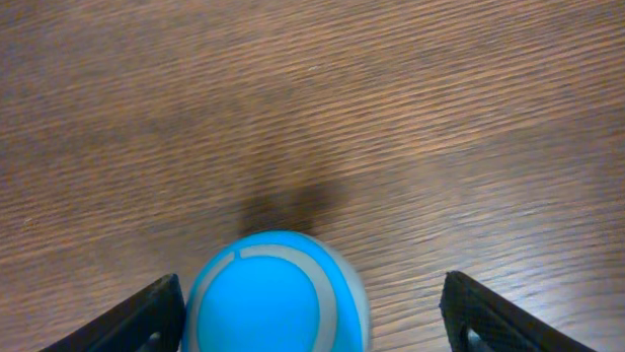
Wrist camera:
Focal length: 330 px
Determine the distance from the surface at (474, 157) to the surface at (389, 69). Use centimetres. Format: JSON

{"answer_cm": 4.9}

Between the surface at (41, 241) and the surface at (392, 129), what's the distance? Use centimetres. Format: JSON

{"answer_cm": 15.5}

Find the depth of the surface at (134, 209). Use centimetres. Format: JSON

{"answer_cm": 13.8}

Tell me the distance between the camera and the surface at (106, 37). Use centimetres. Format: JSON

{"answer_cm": 13.5}

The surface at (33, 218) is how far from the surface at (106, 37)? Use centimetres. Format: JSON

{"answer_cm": 8.3}

